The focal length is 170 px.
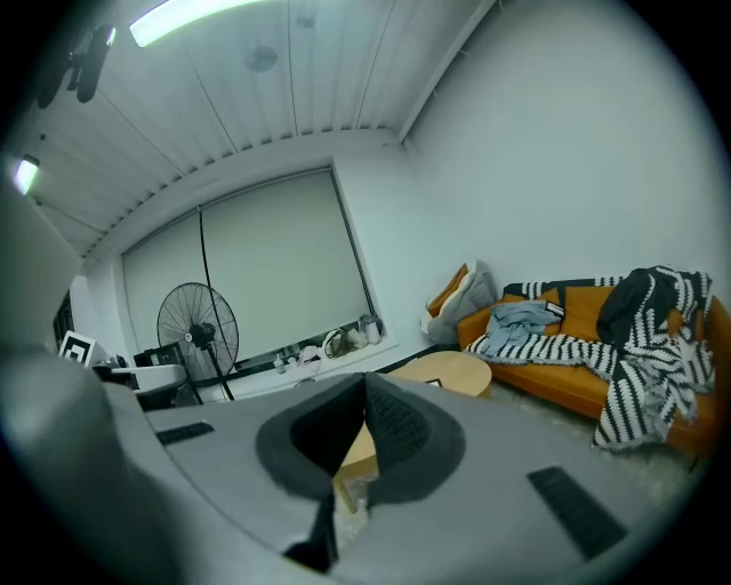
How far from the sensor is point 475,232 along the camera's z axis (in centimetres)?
148.1

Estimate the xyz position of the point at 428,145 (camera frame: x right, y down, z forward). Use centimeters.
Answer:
(74.2, -165.5, 157.3)

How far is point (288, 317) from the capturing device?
70.15 inches

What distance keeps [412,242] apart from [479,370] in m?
1.478

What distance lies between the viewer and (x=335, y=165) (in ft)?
5.612

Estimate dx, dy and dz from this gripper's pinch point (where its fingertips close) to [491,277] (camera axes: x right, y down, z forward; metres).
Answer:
(1.120, -0.162, 1.198)

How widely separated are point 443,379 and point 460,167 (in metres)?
1.827

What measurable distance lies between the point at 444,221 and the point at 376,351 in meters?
1.659

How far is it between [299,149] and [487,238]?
7.176 ft

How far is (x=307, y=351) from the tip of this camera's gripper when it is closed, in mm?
1853

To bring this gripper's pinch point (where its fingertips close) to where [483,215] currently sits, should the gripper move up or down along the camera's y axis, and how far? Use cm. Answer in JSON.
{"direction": "up", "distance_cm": 73.7}

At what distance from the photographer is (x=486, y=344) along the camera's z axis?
1022 mm

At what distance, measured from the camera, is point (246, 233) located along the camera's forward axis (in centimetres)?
167.4

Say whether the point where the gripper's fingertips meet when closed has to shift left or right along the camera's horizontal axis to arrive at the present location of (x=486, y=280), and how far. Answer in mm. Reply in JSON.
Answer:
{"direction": "right", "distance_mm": 1017}

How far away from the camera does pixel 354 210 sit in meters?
1.743

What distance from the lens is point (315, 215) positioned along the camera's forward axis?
1.871 metres

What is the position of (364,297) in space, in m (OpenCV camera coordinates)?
(0.007, 0.096, 2.019)

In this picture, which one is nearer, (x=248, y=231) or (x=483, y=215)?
(x=483, y=215)

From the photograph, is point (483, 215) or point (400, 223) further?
point (400, 223)

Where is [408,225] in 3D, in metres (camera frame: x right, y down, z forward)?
(0.501, -0.727, 1.861)

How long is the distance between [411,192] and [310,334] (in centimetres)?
204.8

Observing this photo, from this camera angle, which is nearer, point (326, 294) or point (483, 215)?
point (483, 215)

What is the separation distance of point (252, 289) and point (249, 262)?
30.6 cm

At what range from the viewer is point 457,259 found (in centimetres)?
183.4

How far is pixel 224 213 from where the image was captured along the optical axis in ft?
5.248
